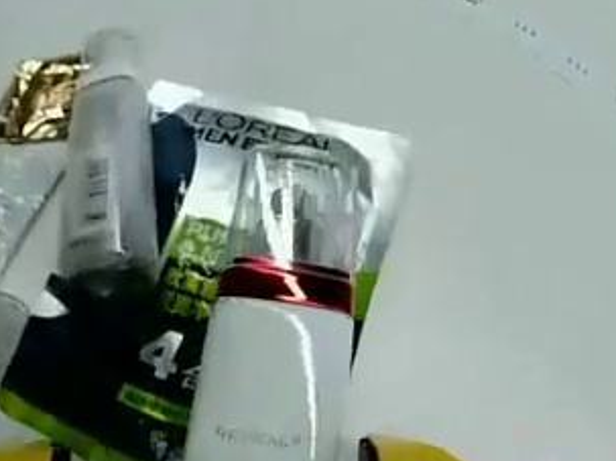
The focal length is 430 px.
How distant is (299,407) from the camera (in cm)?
9.7

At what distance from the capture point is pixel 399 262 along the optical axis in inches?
6.37

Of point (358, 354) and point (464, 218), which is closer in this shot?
point (358, 354)

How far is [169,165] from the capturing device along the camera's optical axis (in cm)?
16.5

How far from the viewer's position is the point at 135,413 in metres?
0.125

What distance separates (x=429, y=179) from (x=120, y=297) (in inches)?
5.23

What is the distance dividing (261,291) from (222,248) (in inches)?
1.82

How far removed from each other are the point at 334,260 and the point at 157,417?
0.077 meters

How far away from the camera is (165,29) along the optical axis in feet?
0.700

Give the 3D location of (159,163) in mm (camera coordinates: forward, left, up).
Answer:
(165, 59, 28)

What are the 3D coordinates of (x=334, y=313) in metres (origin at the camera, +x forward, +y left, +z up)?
(0.109, -0.007, -0.021)

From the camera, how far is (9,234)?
150 mm

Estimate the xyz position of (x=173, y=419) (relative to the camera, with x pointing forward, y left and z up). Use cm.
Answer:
(12.6, 4.2, -6.2)

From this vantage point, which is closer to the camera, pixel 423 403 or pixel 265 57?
pixel 423 403

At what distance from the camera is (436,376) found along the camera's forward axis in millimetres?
144

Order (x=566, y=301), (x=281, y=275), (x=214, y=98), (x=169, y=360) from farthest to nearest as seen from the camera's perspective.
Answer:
(x=214, y=98), (x=566, y=301), (x=169, y=360), (x=281, y=275)

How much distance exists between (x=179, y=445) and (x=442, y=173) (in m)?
0.149

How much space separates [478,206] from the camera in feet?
0.581

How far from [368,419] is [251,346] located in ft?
0.199

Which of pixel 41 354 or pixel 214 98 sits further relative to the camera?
pixel 214 98

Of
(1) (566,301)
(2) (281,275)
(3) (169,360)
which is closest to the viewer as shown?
(2) (281,275)

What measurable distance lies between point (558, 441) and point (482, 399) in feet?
0.141

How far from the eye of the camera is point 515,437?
5.38 inches
